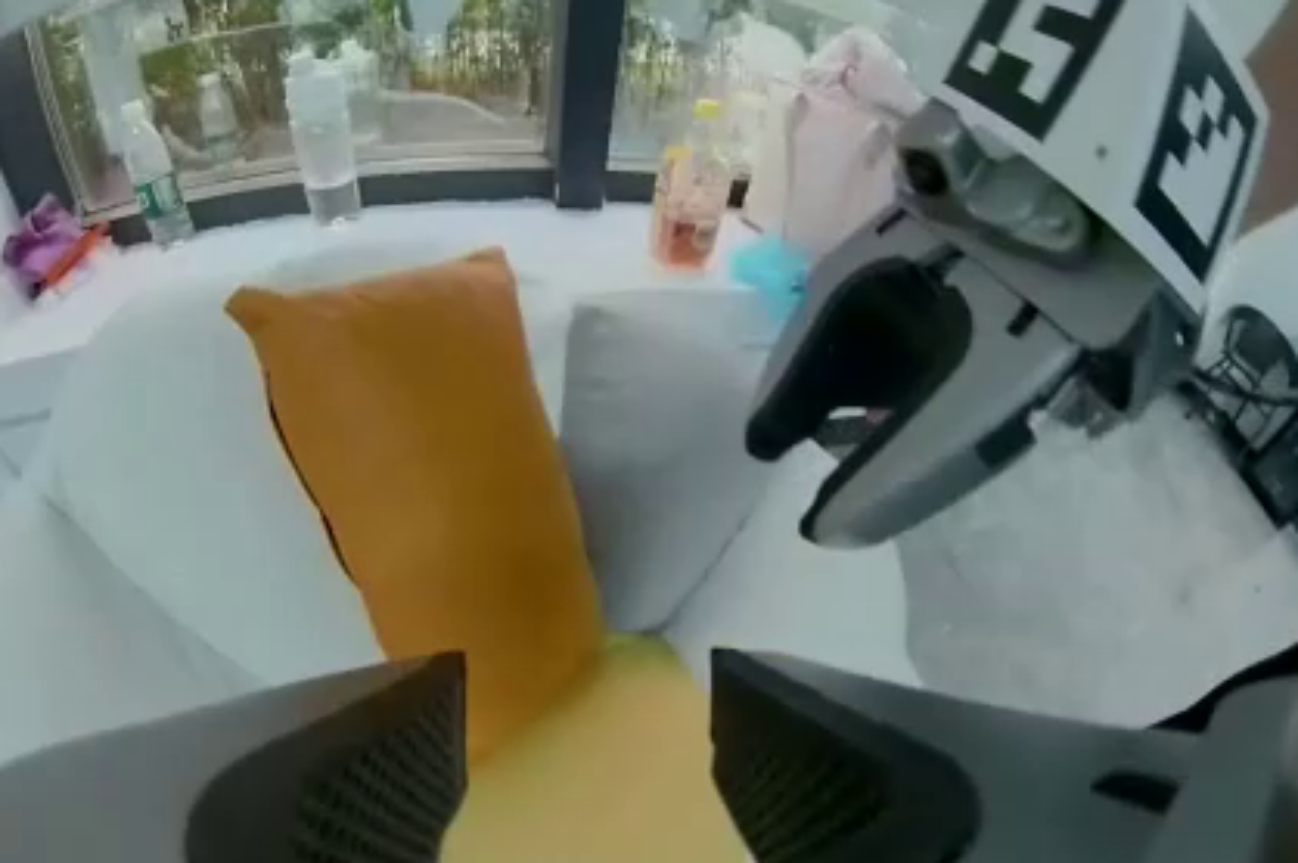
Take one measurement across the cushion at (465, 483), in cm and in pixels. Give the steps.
Actual size: about 17.1 cm
Opposite edges: (330, 537), (558, 447)
Apparent size = sqrt((558 - 330)^2 + (537 - 447)^2) = 245 px
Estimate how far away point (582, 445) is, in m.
0.442
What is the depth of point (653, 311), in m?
0.510
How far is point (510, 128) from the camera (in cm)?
72.4
